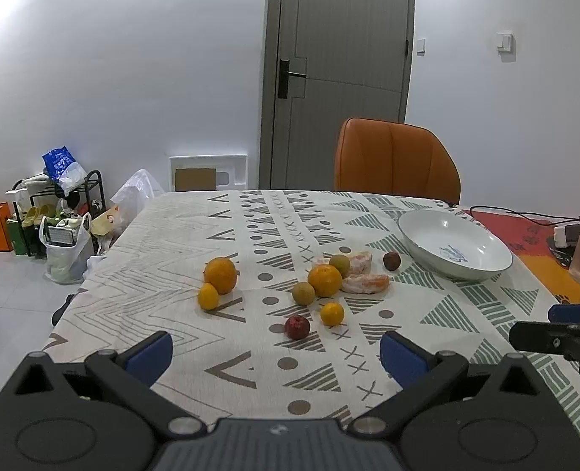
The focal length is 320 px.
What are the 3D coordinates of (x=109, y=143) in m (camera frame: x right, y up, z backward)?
(-1.091, 0.584, -1.636)

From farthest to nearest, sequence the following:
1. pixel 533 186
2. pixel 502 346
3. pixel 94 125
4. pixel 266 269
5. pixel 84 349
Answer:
pixel 94 125
pixel 533 186
pixel 266 269
pixel 502 346
pixel 84 349

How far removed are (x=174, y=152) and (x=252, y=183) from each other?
51.5 centimetres

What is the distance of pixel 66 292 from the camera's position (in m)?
1.37

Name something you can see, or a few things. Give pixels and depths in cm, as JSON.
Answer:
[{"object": "white bowl", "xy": [457, 268], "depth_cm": 38.9}, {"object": "red fruit", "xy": [296, 326], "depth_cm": 29.4}]

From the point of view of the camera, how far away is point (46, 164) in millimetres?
1392

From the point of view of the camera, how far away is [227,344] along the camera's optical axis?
0.28m

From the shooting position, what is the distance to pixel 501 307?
361 millimetres

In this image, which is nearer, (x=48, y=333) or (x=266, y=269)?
(x=266, y=269)

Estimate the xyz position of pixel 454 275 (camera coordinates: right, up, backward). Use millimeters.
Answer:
(235, -53, -404)

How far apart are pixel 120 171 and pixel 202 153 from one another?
0.54 m

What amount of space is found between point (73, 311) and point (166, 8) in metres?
1.81

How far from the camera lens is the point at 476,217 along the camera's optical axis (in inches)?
27.09

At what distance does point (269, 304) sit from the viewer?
1.129 ft

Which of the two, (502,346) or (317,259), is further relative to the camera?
(317,259)

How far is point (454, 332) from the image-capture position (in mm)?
315

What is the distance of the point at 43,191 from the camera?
1513mm

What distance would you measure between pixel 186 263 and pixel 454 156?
4.767ft
